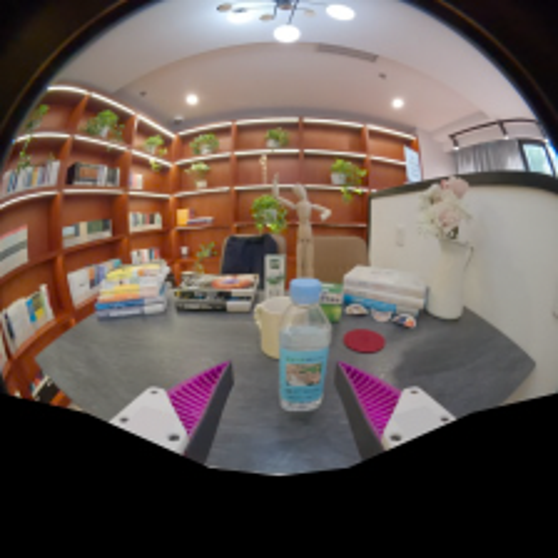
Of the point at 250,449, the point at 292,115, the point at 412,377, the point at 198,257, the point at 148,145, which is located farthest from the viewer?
the point at 198,257

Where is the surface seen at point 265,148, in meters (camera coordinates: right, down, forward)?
(-0.181, -1.557, 2.283)

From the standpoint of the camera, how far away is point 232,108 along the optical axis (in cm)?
195.7

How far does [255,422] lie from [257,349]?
172 mm

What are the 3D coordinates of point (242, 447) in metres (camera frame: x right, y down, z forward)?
(-0.043, 0.192, 0.187)

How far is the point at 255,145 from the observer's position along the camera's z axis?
2.287m

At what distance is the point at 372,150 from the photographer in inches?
87.11

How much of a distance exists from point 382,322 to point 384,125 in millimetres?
2771

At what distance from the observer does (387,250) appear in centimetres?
113.9

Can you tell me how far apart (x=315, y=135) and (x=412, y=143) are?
137.2 cm

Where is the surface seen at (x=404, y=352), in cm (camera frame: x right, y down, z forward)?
(24.2, 14.5, 35.4)

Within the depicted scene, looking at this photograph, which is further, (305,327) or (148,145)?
(148,145)

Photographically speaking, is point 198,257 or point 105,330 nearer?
point 105,330

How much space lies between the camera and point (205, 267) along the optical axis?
2758mm

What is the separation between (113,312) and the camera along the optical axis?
477 millimetres

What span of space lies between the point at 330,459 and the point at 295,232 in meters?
2.486

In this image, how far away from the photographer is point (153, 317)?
1.654 feet

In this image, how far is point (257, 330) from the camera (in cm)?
47.2

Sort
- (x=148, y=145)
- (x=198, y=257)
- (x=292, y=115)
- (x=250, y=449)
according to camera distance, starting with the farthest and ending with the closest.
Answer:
(x=198, y=257) > (x=292, y=115) > (x=148, y=145) > (x=250, y=449)

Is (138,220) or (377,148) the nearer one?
(138,220)

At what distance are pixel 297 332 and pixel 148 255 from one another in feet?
8.068

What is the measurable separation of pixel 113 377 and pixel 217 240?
2.548 m

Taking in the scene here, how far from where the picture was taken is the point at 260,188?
237.1 cm
